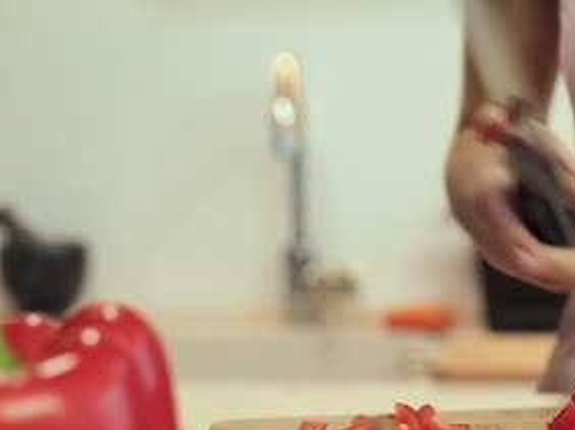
Measured from the camera, the chrome faucet at pixel <300, 241> is 2.11m away.
From the viewpoint of this photo, the point at <170, 235> is 2.13m away.
From the lens, the point at <527, 304> is about 2.05m away.
The range from the camera to the point at <253, 141> is 2.12m.
From the viewpoint of this photo, the point at <135, 27> is 2.10m away.
The point at <527, 304> and the chrome faucet at pixel <300, 241> sit about 0.25m from each other.
